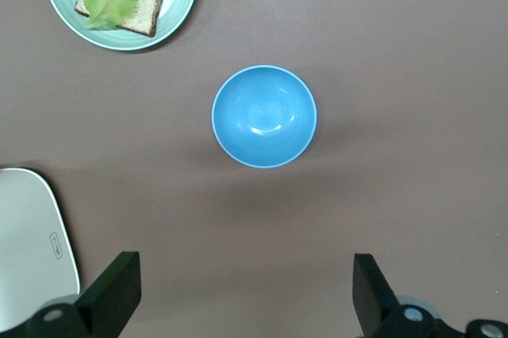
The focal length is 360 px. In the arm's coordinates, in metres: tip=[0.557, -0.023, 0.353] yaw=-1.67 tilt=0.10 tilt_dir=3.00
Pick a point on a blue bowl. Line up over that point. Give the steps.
Blue bowl: at (265, 116)
Spot straight below the gripper: (264, 123)
Gap right in the picture ≈ 0.001 m
Gap up in the picture ≈ 0.010 m
Picture right, in the arm's axes = (cos(yaw), sin(yaw)) = (cos(-1.67), sin(-1.67)) = (-0.099, -0.995)
Picture up, in the arm's axes = (-sin(yaw), cos(yaw)) = (0.995, -0.099)
Move = gap right · picture right + gap up · picture up = 0.001 · (-0.099, -0.995) + 0.010 · (0.995, -0.099) = (0.010, -0.002) m
Target = tip + move = (0.557, -0.023) + (0.010, -0.002) = (0.567, -0.025) m
Distance to move = √(0.010² + (-0.002)²) = 0.010 m
Lined up before moving (within 0.02 m)? 0.010 < 0.02, so yes
